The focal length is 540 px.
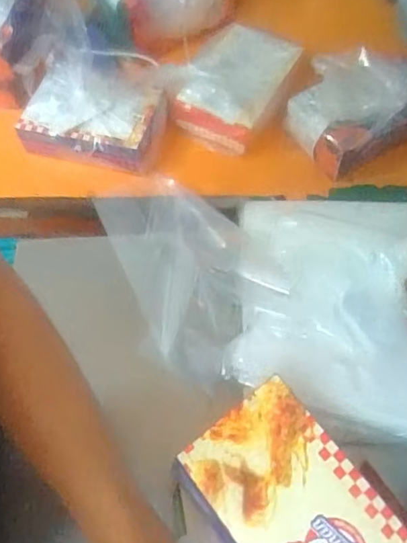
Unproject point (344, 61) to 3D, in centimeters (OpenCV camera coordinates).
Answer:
(17.3, -25.9, 64.9)

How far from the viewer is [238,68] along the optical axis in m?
0.719

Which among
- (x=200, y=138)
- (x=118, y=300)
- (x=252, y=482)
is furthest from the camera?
(x=200, y=138)

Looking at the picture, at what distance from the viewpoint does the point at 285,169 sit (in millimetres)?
705

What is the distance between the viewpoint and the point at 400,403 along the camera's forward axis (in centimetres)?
52.4

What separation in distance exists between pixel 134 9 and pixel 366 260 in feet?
1.627

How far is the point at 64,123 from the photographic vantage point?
67.0cm

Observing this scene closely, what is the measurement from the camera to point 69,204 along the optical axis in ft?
2.260

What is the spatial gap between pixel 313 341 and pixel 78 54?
456 mm

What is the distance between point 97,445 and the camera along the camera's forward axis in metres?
0.372

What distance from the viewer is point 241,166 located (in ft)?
2.364

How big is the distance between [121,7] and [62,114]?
0.203 meters

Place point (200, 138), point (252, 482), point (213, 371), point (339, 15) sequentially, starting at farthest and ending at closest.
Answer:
point (339, 15), point (200, 138), point (213, 371), point (252, 482)

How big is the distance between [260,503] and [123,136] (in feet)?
1.472

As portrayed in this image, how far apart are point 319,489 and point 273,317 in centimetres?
17.0

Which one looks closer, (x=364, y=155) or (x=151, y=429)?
(x=151, y=429)

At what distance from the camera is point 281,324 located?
1.832 feet

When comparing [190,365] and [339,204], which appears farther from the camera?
[339,204]

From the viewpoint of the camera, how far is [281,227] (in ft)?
2.053

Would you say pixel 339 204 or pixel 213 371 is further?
pixel 339 204

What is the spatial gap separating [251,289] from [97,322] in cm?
18.8

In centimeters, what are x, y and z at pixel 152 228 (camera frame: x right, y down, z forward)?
(-6.4, -5.3, 66.0)

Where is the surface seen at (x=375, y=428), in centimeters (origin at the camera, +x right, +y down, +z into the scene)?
(16.0, 14.5, 52.5)
